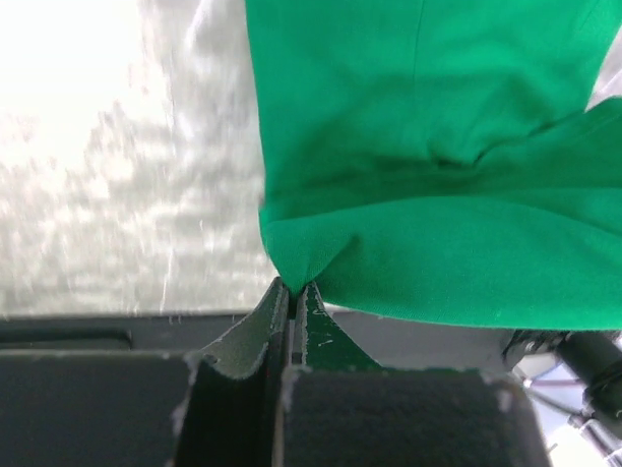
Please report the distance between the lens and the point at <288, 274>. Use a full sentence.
The point at <288, 274> lies at roughly 0.141 m from the camera.
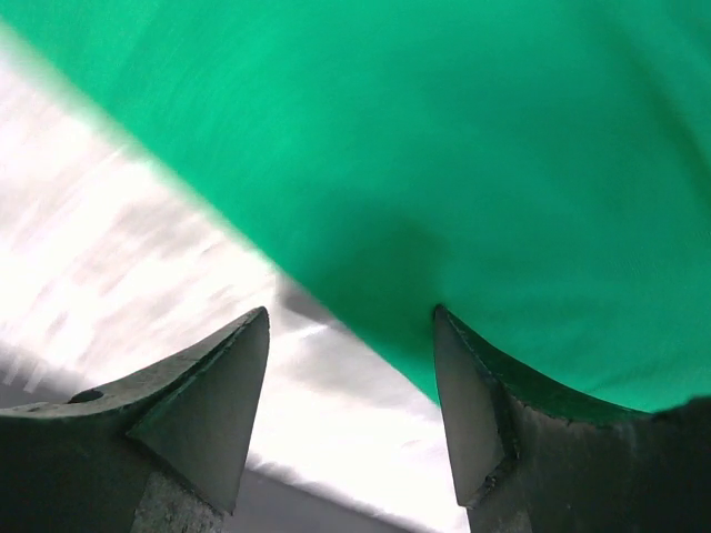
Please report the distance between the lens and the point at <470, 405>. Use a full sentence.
The point at <470, 405> lies at roughly 0.095 m from the camera.
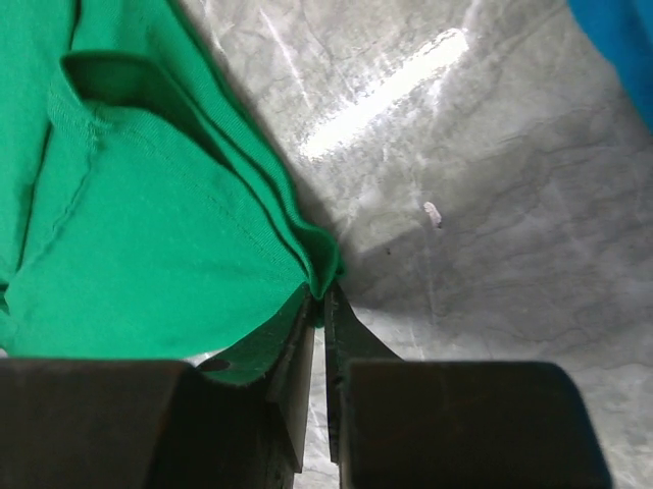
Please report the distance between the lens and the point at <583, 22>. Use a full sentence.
The point at <583, 22> lies at roughly 0.075 m from the camera.
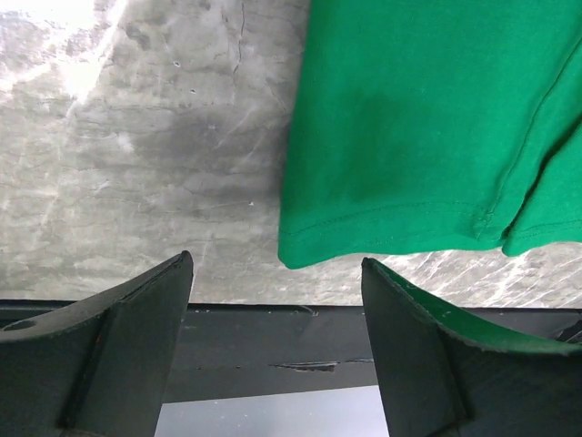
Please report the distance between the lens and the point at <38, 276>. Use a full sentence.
The point at <38, 276> lies at roughly 0.177 m from the camera.
